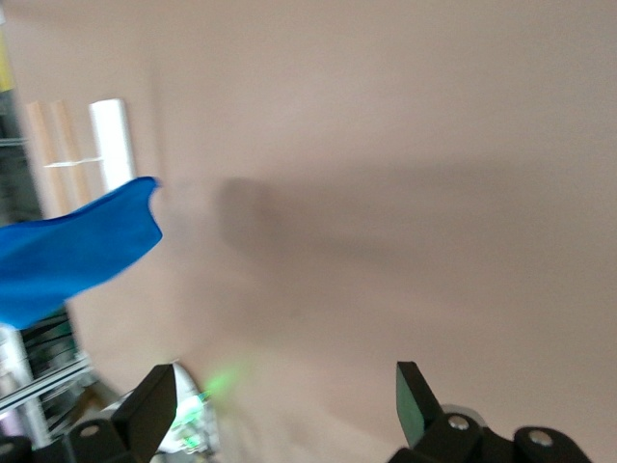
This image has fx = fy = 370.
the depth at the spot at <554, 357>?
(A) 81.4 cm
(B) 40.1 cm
B
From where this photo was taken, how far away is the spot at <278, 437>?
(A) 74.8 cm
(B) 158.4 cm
A
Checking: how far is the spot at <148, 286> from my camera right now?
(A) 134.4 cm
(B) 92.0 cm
B
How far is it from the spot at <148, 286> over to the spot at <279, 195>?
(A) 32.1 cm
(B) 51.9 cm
B
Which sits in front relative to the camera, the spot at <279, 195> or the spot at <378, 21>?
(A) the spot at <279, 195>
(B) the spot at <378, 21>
B
